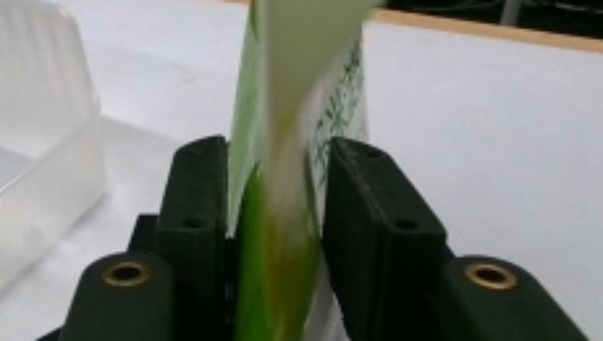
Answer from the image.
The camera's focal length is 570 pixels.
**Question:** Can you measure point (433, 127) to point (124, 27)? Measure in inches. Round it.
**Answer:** ~10 inches

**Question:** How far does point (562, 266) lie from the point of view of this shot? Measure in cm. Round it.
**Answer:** ~25 centimetres

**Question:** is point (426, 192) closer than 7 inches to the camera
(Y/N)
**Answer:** N

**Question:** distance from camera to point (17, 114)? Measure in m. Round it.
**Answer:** ~0.29 metres

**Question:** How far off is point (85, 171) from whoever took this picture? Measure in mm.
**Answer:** ~251 millimetres

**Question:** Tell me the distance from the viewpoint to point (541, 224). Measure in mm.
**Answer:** ~267 millimetres

